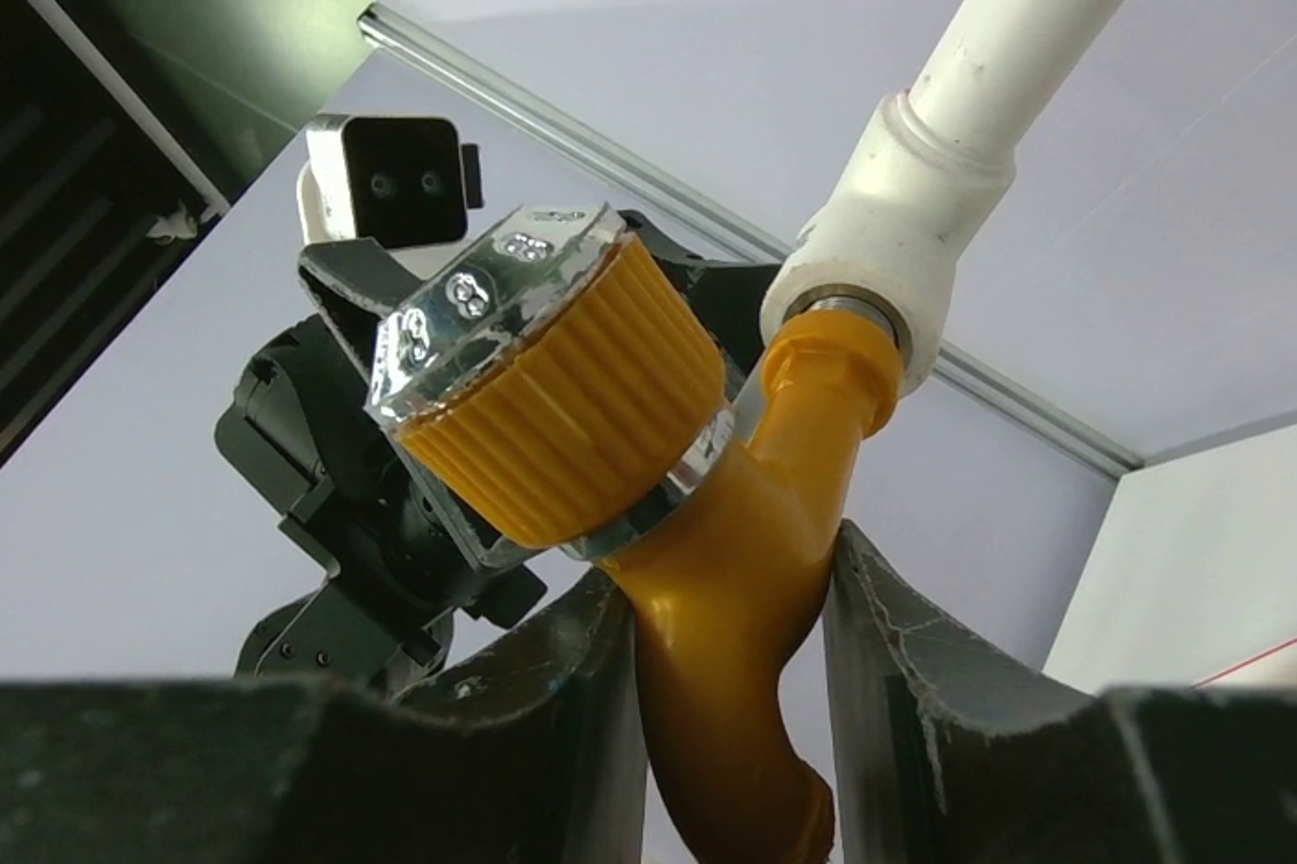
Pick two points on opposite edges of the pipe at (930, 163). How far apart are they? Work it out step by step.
True span ≈ 3.1 cm
Edge pixels: (865, 130), (999, 199)
Span in pixels = √((999 − 865)² + (199 − 130)²) = 151 px
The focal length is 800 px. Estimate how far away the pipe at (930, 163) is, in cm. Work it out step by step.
Depth = focal length × true span / span in pixels = 800 × 3.1 / 151 = 16.4 cm
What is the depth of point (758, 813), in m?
0.10
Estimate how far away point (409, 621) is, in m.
0.30
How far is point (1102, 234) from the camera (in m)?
0.60
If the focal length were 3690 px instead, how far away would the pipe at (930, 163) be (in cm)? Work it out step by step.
Depth = focal length × true span / span in pixels = 3690 × 3.1 / 151 = 75.8 cm
